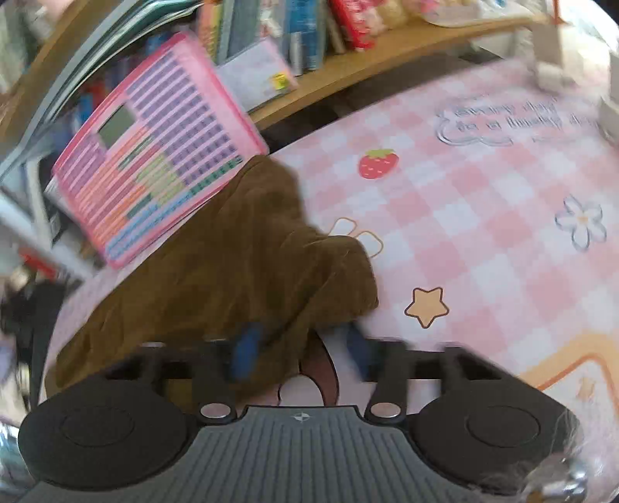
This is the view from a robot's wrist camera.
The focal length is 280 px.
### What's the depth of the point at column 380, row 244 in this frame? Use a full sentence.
The distance between the lens and the point at column 380, row 244 is 19.0 cm.

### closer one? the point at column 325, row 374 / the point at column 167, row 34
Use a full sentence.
Looking at the point at column 325, row 374 and the point at column 167, row 34, the camera sits closer to the point at column 325, row 374.

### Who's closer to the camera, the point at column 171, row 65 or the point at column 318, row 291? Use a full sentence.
Of the point at column 171, row 65 and the point at column 318, row 291, the shallower in depth is the point at column 318, row 291.

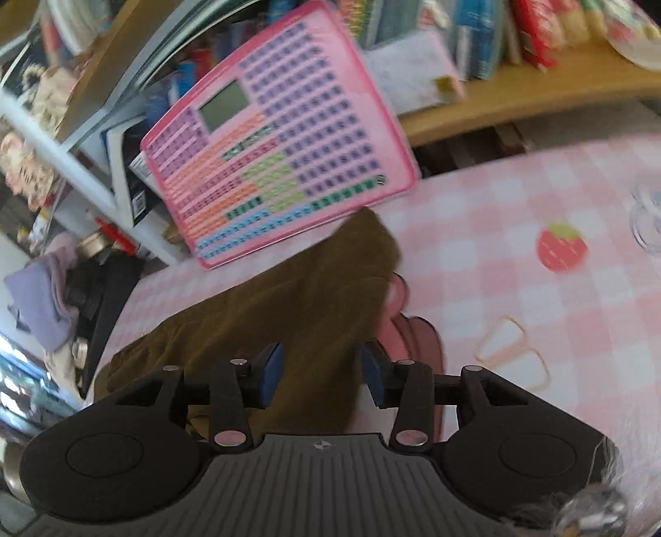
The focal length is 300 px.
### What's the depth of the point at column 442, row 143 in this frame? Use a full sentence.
The distance between the lens and the point at column 442, row 143 is 27.7 cm.

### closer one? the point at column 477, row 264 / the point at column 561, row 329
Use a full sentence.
Looking at the point at column 477, row 264 and the point at column 561, row 329, the camera sits closer to the point at column 561, row 329.

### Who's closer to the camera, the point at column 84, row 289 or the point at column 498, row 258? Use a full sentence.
Of the point at column 84, row 289 and the point at column 498, row 258, the shallower in depth is the point at column 498, row 258.

